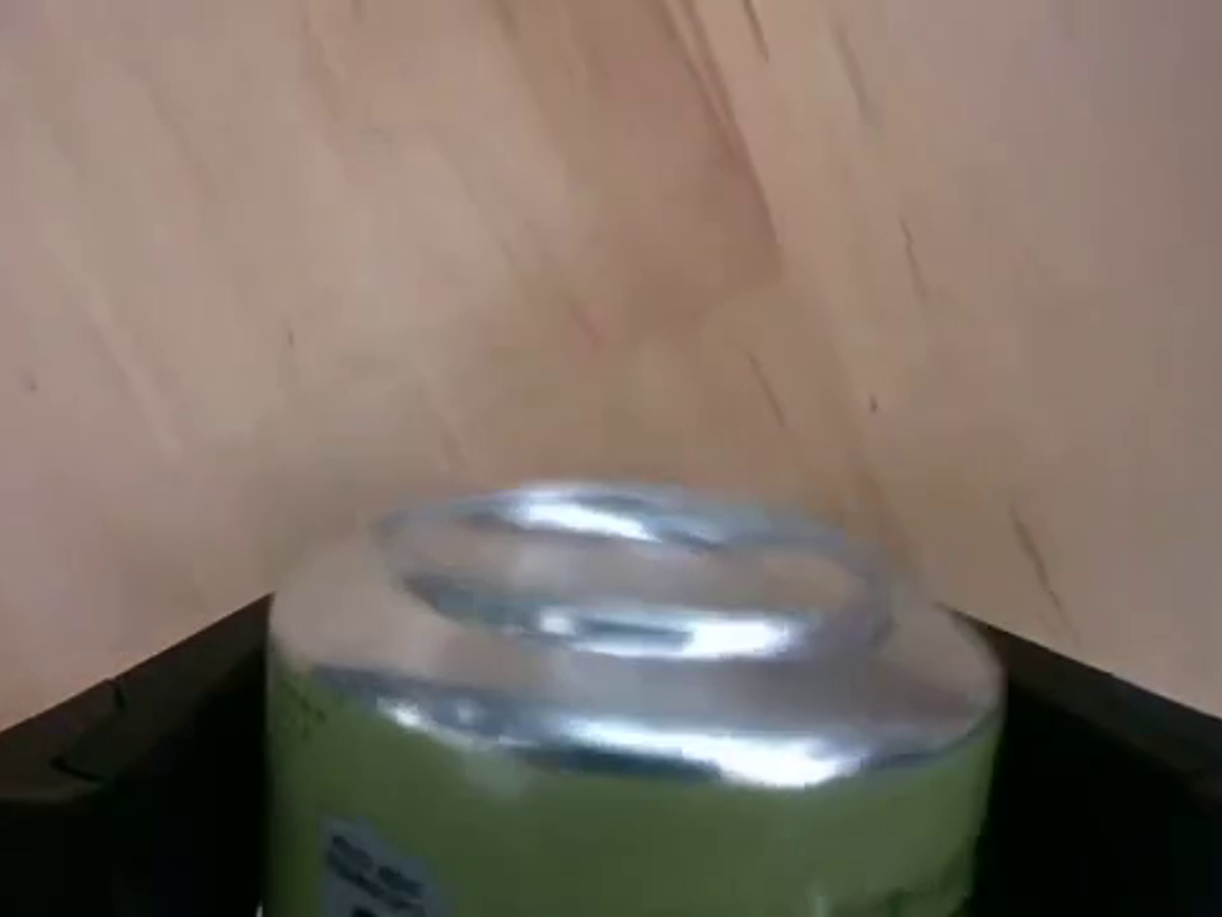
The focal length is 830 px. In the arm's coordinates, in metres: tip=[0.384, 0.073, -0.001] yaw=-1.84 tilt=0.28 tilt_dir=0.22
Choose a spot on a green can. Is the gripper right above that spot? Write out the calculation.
Green can: at (635, 711)
Going straight down, the gripper lands at: (593, 604)
Error right in the picture: about 0.005 m
Error up in the picture: about 0.002 m
Picture right, in the arm's axes = (cos(yaw), sin(yaw)) = (cos(-1.84), sin(-1.84)) = (-0.266, -0.964)
Picture up, in the arm's axes = (-sin(yaw), cos(yaw)) = (0.964, -0.266)
Move = error right * picture right + error up * picture up = 0.005 * (-0.266, -0.964) + 0.002 * (0.964, -0.266) = (0.001, -0.005) m
Goal = tip + move = (0.384, 0.073) + (0.001, -0.005) = (0.385, 0.068) m
Length of the move = sqrt(0.001^2 + (-0.005)^2) = 0.005 m
Lined up (within 0.02 m)? 0.005 < 0.02, so yes
